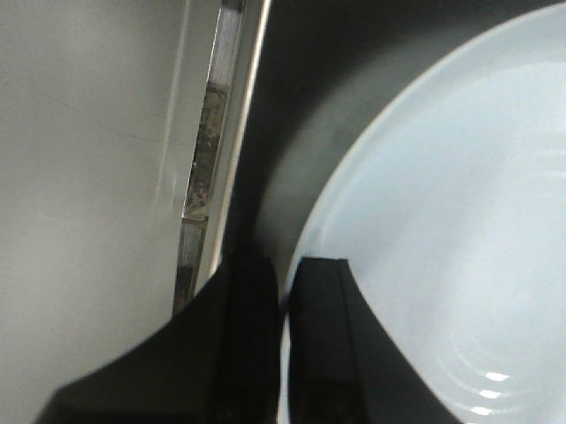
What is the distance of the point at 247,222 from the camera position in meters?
0.12

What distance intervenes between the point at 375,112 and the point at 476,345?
0.09 meters

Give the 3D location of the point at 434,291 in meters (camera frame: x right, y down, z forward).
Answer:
(0.053, 0.032, 0.144)

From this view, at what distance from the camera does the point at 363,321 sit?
88mm

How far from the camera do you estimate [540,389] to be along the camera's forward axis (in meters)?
0.15

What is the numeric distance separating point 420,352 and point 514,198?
0.06 m

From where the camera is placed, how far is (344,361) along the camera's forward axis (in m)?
0.07

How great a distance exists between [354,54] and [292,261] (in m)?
0.06

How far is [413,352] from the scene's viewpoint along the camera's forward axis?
14.5 cm

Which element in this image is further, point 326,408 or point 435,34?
point 435,34

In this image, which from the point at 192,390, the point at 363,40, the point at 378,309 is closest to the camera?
the point at 192,390

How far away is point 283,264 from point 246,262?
0.02m

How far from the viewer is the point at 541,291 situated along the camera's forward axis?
14.8cm

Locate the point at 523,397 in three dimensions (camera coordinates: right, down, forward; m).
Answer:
(0.087, 0.071, 0.152)

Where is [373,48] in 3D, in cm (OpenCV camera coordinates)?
(2.8, -4.0, 11.9)

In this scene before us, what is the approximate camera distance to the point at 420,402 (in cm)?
6.5

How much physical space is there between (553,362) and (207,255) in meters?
0.13

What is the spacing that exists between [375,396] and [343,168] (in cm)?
7.2

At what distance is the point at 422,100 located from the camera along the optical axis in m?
0.13

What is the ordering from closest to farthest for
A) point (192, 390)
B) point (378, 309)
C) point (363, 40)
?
point (192, 390) → point (363, 40) → point (378, 309)

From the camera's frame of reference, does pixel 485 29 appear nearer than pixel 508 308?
Yes

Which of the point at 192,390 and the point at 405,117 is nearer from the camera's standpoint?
the point at 192,390

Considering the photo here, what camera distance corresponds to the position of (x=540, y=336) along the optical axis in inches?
5.91
